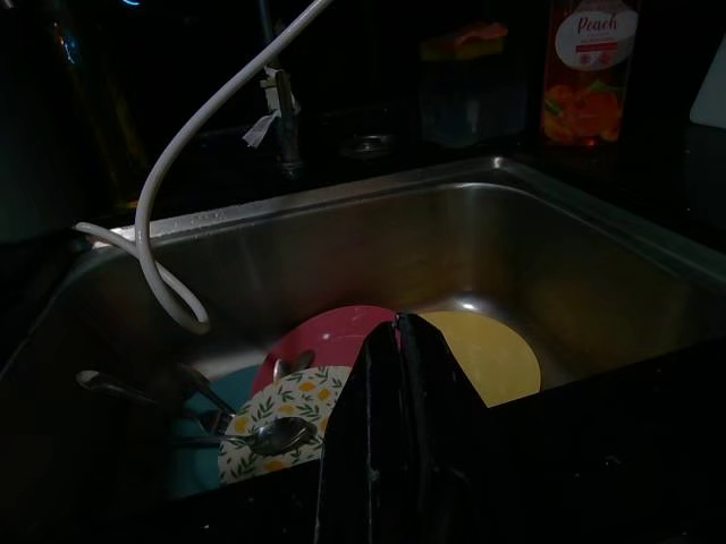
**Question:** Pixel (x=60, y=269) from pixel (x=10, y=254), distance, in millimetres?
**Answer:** 44

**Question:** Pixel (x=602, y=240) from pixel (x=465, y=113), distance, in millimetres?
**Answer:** 250

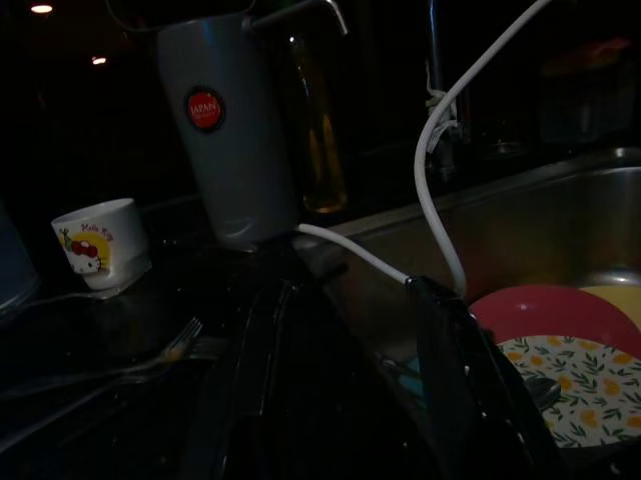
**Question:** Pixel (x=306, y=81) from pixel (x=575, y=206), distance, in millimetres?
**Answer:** 427

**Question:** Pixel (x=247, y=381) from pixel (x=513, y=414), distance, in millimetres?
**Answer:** 44

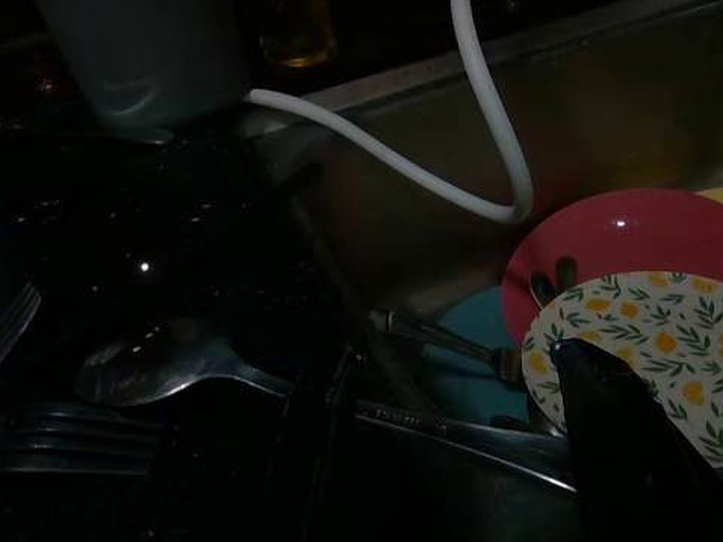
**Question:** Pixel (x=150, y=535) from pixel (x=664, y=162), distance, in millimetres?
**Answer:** 564

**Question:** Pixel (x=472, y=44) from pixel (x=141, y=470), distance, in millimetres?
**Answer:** 250

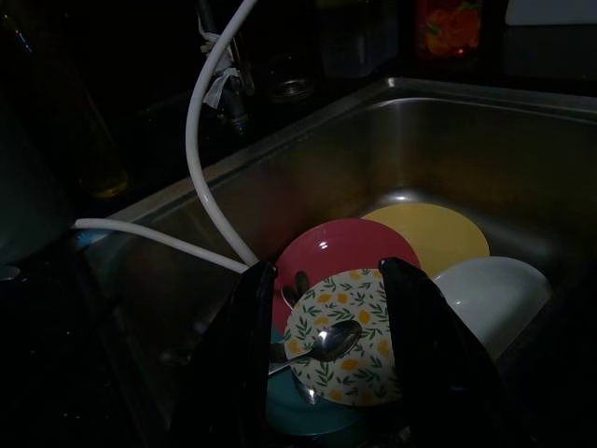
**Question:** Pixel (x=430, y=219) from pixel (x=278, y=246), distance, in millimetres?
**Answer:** 248

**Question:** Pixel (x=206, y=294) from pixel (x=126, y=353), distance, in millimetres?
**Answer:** 222

